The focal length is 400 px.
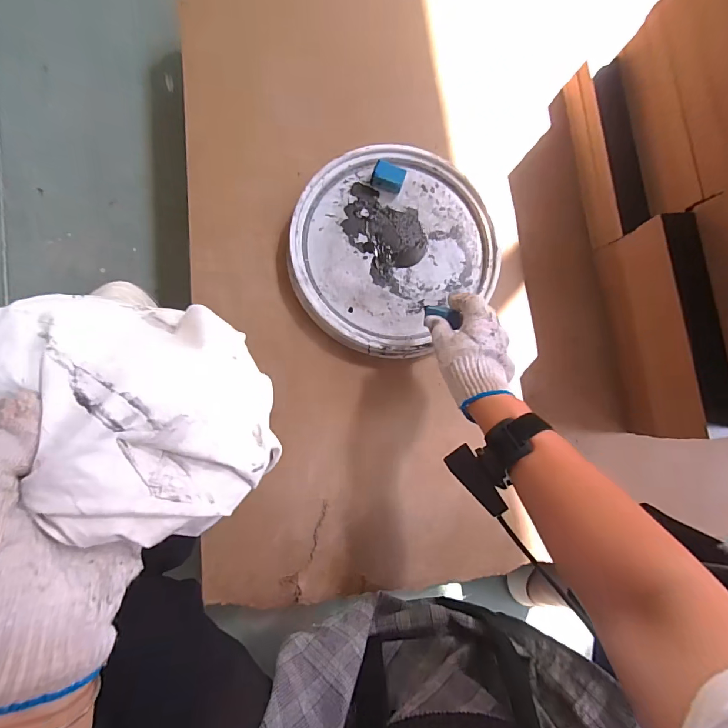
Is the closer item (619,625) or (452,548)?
(619,625)

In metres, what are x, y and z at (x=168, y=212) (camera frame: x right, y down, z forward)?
(-0.343, -0.266, 0.695)

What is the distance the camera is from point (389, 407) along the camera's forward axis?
1.794 ft

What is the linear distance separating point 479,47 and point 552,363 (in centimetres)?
70.8

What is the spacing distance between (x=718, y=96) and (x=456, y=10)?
0.789m

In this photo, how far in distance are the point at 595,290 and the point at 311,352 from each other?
43.8 centimetres

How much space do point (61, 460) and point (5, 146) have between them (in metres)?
0.824

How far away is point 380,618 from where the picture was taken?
0.456m

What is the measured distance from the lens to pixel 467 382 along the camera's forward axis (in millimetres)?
387

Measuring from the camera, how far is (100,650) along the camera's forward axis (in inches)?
7.21

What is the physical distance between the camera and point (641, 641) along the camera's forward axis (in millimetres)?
237

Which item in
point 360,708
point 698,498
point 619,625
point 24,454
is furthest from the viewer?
point 698,498

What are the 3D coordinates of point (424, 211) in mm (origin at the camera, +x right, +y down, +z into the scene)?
(89, -222, 577)

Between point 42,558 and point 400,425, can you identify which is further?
point 400,425

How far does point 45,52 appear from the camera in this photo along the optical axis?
730 mm

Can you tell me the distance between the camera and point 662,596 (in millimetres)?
241

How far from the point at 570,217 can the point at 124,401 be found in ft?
2.167

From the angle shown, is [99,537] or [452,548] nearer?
[99,537]

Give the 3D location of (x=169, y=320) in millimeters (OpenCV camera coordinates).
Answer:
(-138, -31, 281)

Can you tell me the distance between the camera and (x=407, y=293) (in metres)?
0.560

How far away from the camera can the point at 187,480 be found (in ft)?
0.644

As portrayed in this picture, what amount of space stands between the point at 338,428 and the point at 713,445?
0.612 metres

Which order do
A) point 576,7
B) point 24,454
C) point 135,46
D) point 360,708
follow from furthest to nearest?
point 576,7, point 135,46, point 360,708, point 24,454
